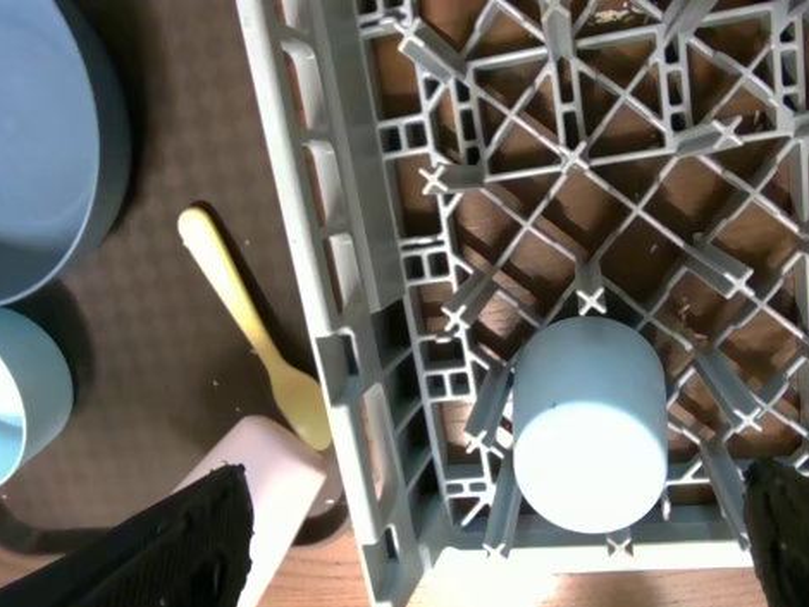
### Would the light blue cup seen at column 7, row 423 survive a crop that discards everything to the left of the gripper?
no

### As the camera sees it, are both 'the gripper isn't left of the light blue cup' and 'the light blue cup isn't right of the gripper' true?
yes

